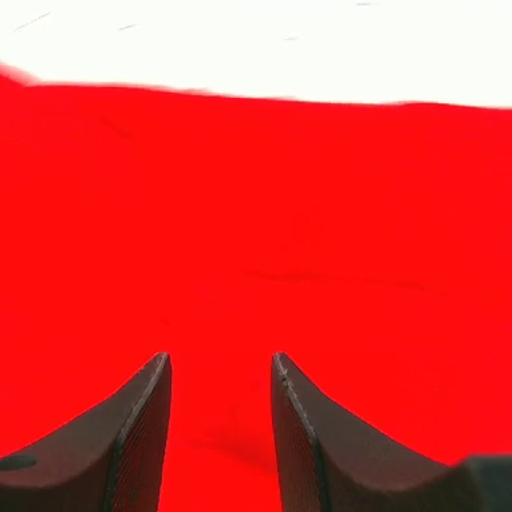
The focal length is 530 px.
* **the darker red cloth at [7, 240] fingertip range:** 184 mm
